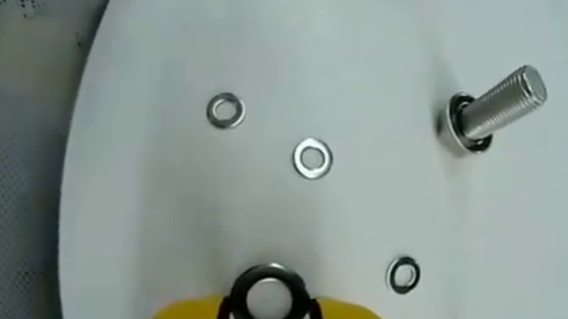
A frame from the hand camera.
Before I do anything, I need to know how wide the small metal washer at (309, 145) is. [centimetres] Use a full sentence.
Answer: The true width of the small metal washer at (309, 145) is 1.9cm.
